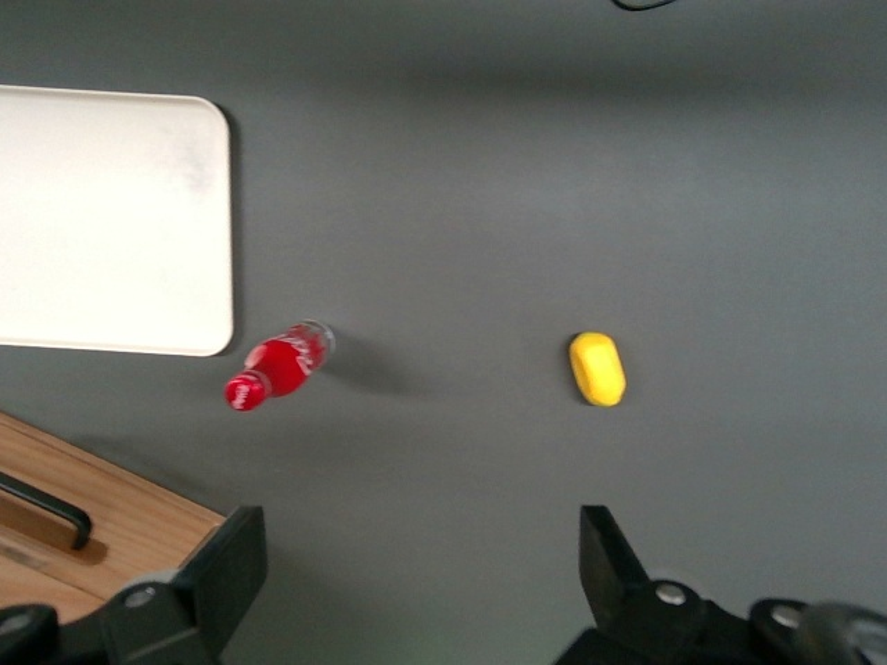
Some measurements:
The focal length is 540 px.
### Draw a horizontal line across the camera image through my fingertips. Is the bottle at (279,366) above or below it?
above

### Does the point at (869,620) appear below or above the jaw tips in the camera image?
below

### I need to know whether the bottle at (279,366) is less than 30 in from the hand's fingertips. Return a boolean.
true

